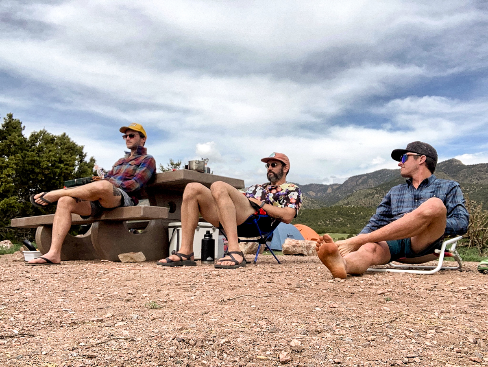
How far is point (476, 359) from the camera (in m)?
1.510
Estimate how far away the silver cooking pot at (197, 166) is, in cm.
481.6
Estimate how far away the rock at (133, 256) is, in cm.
459.0
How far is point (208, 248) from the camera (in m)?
4.285
